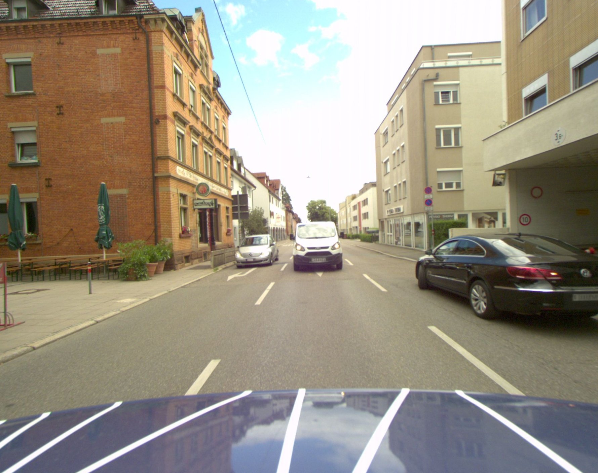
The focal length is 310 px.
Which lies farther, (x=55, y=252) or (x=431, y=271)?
(x=55, y=252)

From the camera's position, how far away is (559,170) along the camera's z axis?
14394 millimetres

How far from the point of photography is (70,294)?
9.72m

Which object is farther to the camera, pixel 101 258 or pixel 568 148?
pixel 101 258

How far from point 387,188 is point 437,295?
22383mm

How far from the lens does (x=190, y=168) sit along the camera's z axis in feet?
53.7

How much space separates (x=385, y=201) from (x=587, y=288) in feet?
86.4

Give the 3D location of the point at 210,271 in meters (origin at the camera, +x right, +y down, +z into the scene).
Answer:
(-4.06, 1.62, 14.14)

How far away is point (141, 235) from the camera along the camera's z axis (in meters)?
14.1

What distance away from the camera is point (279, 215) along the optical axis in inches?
2394

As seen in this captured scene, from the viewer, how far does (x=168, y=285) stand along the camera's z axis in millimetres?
11036

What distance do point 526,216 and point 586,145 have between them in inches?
207

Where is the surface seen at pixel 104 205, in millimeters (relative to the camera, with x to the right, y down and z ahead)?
(-7608, -1199, 12058)

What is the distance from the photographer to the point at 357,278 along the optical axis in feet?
35.1

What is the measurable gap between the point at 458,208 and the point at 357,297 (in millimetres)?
14877

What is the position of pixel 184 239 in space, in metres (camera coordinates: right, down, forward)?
(-5.71, 0.16, 15.36)

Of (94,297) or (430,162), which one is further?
(430,162)

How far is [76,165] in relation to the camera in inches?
554

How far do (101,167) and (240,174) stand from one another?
76.0 feet

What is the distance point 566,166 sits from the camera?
1397 cm

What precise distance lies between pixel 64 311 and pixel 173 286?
3534 millimetres

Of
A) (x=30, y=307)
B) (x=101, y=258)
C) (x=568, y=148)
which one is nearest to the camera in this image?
(x=30, y=307)

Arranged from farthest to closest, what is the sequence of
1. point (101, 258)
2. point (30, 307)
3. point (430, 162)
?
point (430, 162) > point (101, 258) > point (30, 307)
